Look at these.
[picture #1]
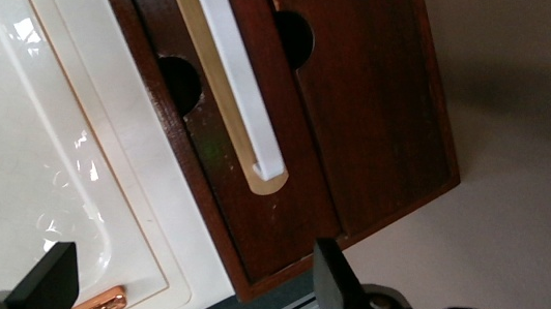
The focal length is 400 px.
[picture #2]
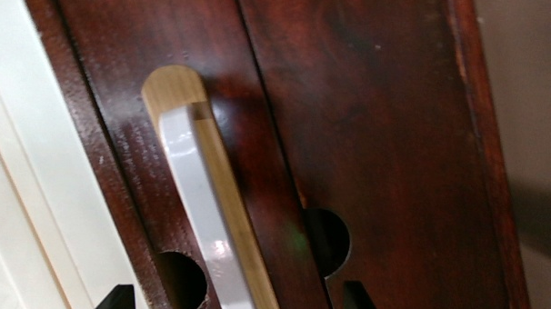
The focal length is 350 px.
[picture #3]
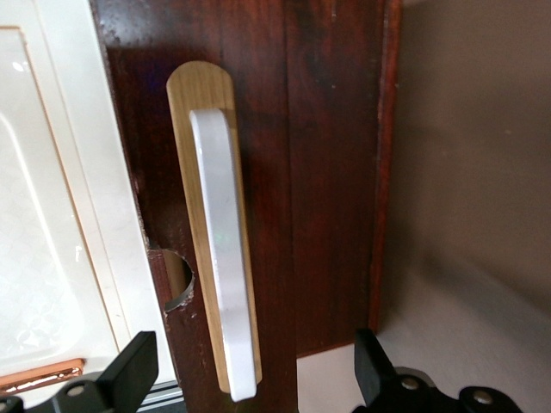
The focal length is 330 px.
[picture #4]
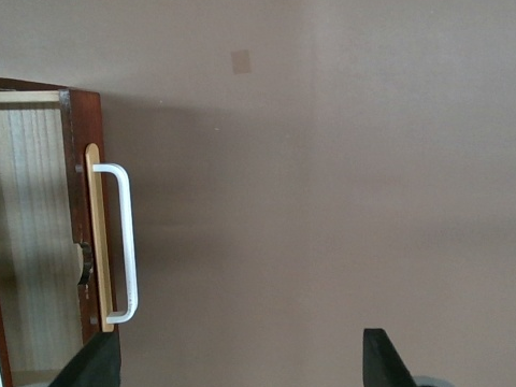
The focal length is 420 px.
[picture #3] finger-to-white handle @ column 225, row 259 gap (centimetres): 3
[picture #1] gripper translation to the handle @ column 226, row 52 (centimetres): 1 right, 7 up and 8 forward
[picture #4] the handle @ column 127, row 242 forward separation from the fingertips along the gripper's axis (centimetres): 26
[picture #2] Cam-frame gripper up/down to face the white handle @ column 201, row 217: up
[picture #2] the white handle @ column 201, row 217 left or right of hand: left
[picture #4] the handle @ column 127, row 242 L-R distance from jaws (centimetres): 13 left
